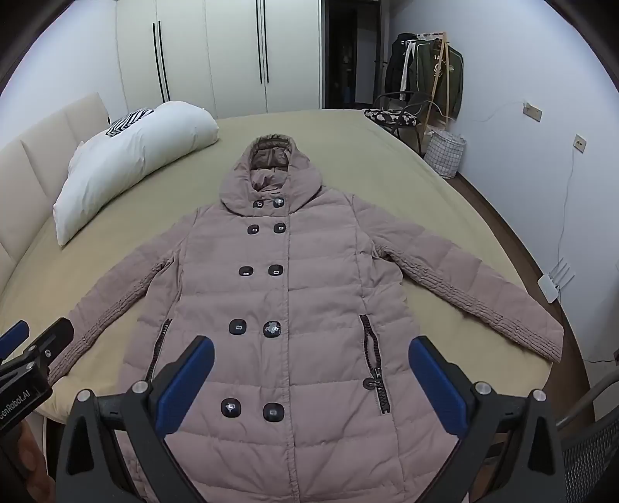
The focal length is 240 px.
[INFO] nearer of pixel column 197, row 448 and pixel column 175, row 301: Pixel column 197, row 448
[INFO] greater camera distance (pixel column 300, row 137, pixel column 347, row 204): Pixel column 300, row 137
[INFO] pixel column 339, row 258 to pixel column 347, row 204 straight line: 6.7 inches
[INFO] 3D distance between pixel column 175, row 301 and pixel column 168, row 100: 87.7 inches
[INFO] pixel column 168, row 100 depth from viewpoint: 58.0 inches
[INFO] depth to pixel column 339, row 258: 15.9 inches
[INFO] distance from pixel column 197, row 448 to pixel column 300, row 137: 41.6 inches
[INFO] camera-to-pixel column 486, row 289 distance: 14.1 inches
